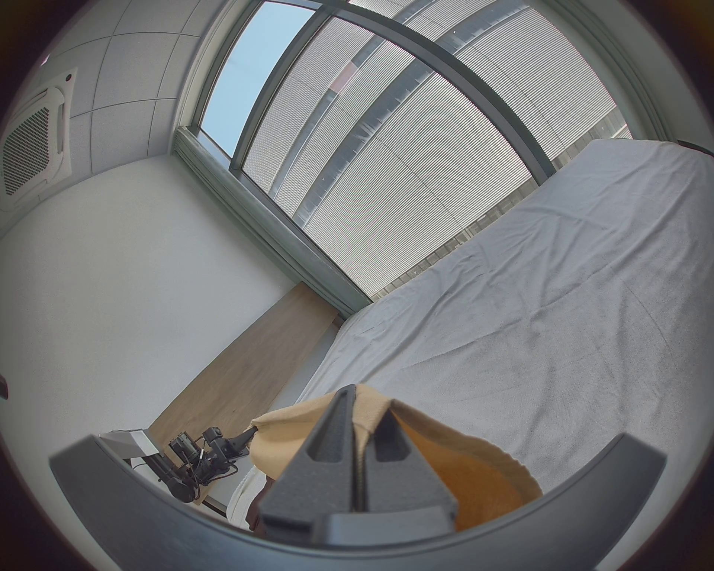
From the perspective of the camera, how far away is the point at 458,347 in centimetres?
43.7

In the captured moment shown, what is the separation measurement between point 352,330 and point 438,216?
2.856 ft

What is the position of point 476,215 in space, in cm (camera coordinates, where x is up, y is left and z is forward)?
(39.6, -66.8, 93.5)

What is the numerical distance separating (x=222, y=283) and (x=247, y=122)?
1.22m

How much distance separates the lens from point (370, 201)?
1135mm

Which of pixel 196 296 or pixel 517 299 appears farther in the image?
pixel 196 296

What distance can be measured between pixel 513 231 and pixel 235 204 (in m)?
1.74

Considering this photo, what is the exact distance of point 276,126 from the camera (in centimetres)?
108.7

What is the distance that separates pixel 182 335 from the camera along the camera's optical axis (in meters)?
0.82

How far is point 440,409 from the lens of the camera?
336 mm

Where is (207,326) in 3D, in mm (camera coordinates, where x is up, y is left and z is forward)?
(-235, 873, 948)

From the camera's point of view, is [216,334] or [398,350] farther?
[216,334]

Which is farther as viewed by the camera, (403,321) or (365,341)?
(365,341)

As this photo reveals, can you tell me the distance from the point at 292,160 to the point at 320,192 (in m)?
0.32

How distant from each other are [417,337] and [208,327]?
1.12 m

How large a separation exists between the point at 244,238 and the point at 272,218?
1.198 ft

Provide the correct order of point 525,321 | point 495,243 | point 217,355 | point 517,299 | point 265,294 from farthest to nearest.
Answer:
point 265,294 → point 217,355 → point 495,243 → point 517,299 → point 525,321

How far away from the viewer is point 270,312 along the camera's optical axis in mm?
1199

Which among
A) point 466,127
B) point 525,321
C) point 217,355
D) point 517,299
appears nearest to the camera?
point 525,321

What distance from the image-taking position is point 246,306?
1.18 metres

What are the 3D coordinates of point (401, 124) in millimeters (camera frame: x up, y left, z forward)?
(882, -248, 851)

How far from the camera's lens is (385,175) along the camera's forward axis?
1.02m

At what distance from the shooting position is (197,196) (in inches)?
51.44
